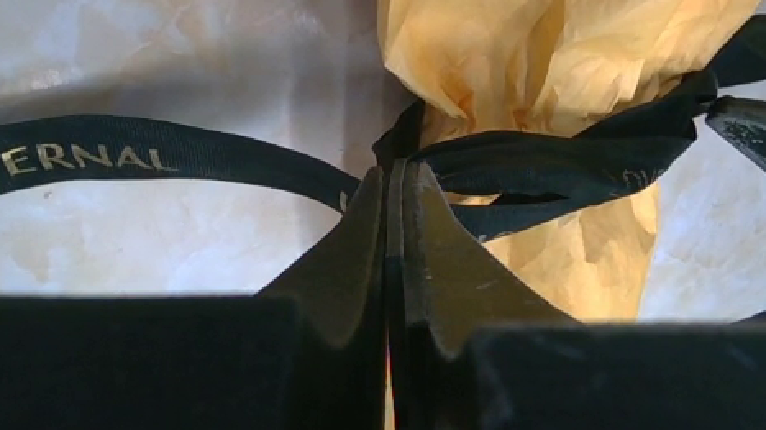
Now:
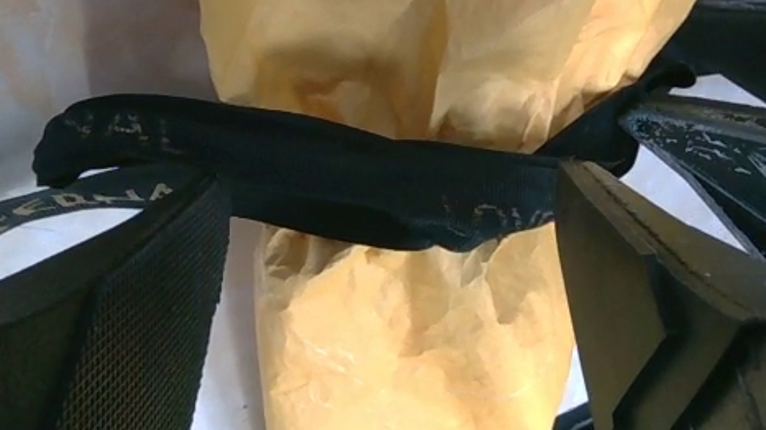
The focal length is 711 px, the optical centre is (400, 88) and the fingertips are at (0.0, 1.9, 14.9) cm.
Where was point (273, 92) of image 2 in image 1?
[421, 64]
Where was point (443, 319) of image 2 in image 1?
[539, 256]
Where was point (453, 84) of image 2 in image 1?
[563, 60]
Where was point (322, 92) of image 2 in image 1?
[456, 64]
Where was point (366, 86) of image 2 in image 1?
[490, 59]
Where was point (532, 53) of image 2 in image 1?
[629, 38]
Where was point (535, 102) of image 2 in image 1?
[623, 78]
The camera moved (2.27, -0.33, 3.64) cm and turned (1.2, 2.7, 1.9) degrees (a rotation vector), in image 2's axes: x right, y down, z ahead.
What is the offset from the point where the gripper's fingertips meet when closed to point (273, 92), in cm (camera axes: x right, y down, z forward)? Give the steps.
In image 1: (421, 64)
Lens distortion: small
With the camera's turn undone = (421, 64) rotated by (-1.2, -2.7, -1.9) degrees = (387, 79)
Shift in x = 387 - 273 = 114 px
Pixels from centre = 387 - 400 = -13 px
Depth = (focal length * move right - pixels from centre * move ahead) / shift = (711 * 2.27 - (-13) * 3.64) / 114 = (1613.97 - (-47.32)) / 114 = 1661.29 / 114 = 14.6 cm
Right of the camera = (x - centre x) * depth / focal length = (273 - 400) * 14.6 / 711 = -2.6 cm
Down from the camera = (y - centre y) * depth / focal length = (92 - 88) * 14.6 / 711 = 0.1 cm
Offset = (right, down, depth) - fingertips = (-2.6, 0.1, 14.6) - (0.0, 1.9, 14.9) = (-2.6, -1.8, -0.3) cm
Between the fingers? maybe
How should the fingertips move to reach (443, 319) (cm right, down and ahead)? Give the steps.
In image 1: (539, 256)
Lens distortion: small
With the camera's turn undone = (539, 256) rotated by (-1.2, -2.7, -1.9) degrees = (511, 266)
Shift in x = 511 - 443 = 68 px
Pixels from centre = 511 - 400 = 111 px
Depth = (focal length * move right - pixels from centre * move ahead) / shift = (711 * 2.27 - 111 * 3.64) / 68 = (1613.97 - 404.04) / 68 = 1209.93 / 68 = 17.8 cm
Right of the camera = (x - centre x) * depth / focal length = (443 - 400) * 17.8 / 711 = 1.1 cm
Down from the camera = (y - centre y) * depth / focal length = (319 - 88) * 17.8 / 711 = 5.8 cm
Offset = (right, down, depth) - fingertips = (1.1, 5.8, 17.8) - (0.0, 1.9, 14.9) = (1.1, 3.9, 2.9) cm
Between the fingers? no
